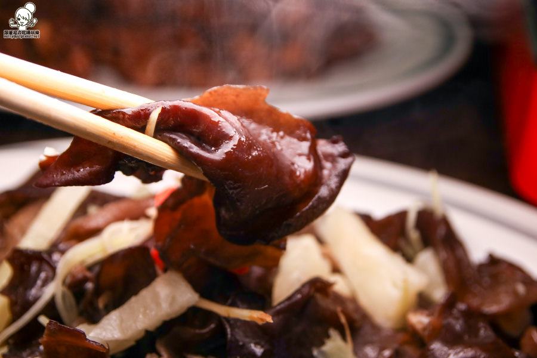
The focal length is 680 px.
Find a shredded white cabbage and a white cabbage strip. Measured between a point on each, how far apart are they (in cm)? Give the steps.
Shredded white cabbage: at (144, 312), depth ~ 14.1 cm
White cabbage strip: at (372, 268), depth ~ 17.5 cm
Gap across the image ~ 5.3 cm
Depth gap = 17.5 - 14.1 = 3.4 cm
Total distance = sqrt(gap across the image**2 + depth gap**2) = sqrt(5.3**2 + 3.4**2) = 6.3 cm
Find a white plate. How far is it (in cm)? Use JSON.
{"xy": [367, 74], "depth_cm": 34.6}
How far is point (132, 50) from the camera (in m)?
0.308
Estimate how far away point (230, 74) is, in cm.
32.1
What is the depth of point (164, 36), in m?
0.309
